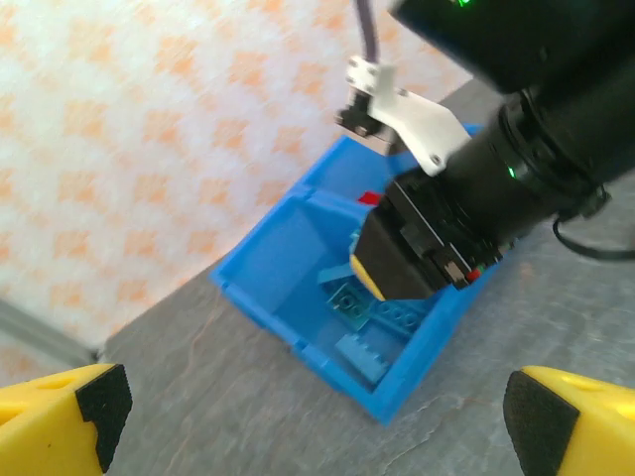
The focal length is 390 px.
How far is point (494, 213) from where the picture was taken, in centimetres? About 18.9 cm.
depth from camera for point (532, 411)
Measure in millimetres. About 84 mm.
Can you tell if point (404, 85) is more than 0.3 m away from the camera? Yes.
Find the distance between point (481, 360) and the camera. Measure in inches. About 14.7 in.
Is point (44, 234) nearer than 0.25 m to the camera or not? No.
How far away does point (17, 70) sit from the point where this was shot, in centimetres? About 44.7 cm.
